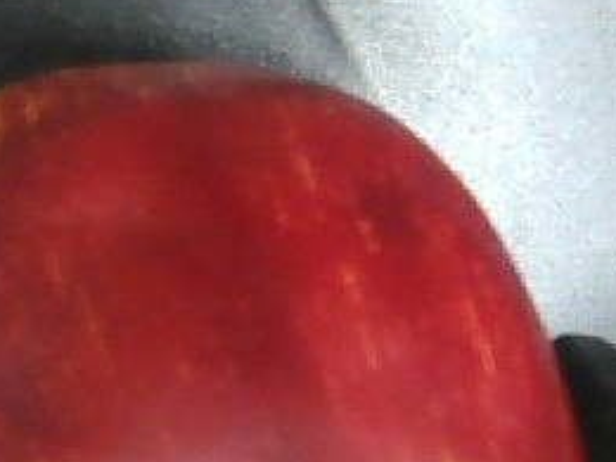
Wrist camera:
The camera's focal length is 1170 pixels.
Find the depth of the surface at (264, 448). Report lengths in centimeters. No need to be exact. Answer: The surface at (264, 448) sits about 8 cm away.
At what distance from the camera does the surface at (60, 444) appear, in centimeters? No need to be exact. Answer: Looks like 8 cm.
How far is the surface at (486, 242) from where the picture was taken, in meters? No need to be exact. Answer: The depth is 0.11 m.
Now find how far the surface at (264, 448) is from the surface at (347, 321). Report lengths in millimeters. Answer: That's roughly 12 mm.
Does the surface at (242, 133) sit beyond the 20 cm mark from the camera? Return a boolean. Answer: False
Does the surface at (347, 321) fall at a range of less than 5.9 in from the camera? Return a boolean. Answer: True
